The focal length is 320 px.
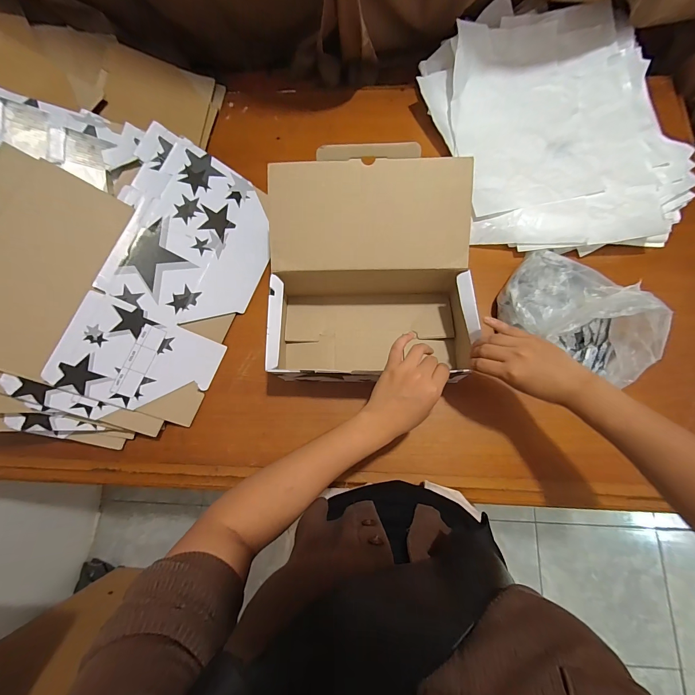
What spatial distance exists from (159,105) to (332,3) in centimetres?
35.7

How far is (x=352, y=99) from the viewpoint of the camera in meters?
0.65

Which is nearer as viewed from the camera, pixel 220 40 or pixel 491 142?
pixel 491 142

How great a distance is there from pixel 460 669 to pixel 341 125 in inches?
30.44

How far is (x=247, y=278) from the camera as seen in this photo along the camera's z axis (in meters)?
0.56

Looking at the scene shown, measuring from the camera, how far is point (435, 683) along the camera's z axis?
15.8cm

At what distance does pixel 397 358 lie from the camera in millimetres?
380

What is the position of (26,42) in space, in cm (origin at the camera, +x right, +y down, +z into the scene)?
(-54.0, -51.3, 53.8)

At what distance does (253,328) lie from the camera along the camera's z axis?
1.825 ft

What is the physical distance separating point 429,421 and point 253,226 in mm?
442

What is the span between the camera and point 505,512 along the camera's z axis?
110.0cm

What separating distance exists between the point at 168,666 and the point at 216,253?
0.50 metres

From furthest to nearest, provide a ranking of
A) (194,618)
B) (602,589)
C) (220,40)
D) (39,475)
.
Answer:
(602,589)
(220,40)
(39,475)
(194,618)

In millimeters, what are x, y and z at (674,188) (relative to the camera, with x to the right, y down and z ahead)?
(529, -257, 518)

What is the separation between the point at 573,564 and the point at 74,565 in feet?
5.51

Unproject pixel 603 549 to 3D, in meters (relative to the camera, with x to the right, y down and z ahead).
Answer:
(0.847, 0.668, 1.059)

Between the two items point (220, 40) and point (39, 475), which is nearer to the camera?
point (39, 475)

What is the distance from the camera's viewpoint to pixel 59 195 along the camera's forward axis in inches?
17.61

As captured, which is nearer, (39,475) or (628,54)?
(39,475)

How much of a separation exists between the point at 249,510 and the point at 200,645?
10.6cm

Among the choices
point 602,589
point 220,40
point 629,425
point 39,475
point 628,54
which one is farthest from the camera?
point 602,589

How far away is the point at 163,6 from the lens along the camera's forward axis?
0.60 metres

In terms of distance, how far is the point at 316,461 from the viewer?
0.34 m
